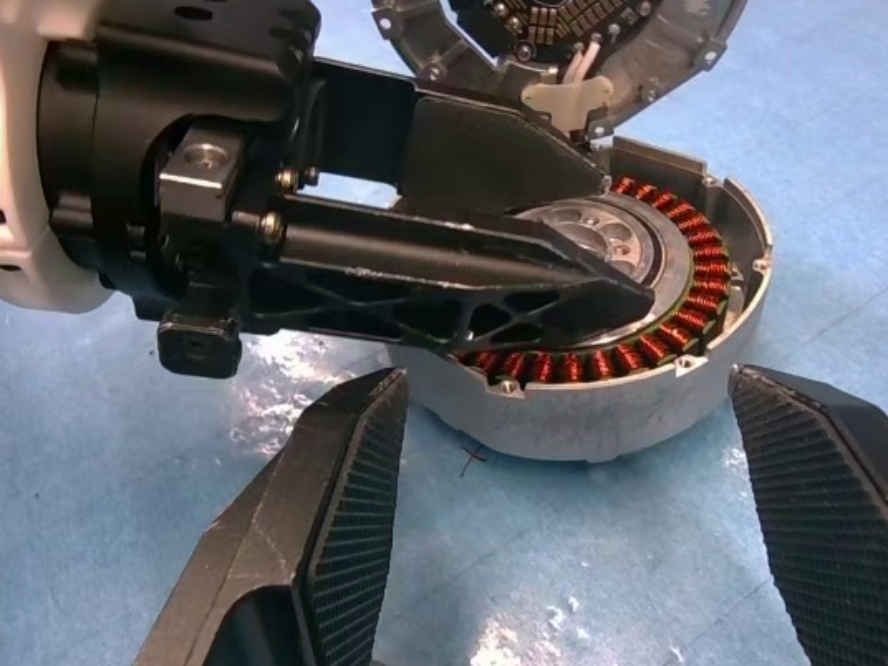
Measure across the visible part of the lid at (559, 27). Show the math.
True size ≈ 9.0 cm
Edge pixels: (378, 27), (733, 27)
Apparent size = 733 − 378 = 355 px
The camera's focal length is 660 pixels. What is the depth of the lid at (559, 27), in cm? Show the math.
Depth = focal length × true size ÷ apparent size = 660 × 9.0 ÷ 355 = 16.7 cm
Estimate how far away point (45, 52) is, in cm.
9.6
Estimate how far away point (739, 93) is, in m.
0.27
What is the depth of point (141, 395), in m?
0.18
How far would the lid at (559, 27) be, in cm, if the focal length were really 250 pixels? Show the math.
Depth = focal length × true size ÷ apparent size = 250 × 9.0 ÷ 355 = 6.3 cm
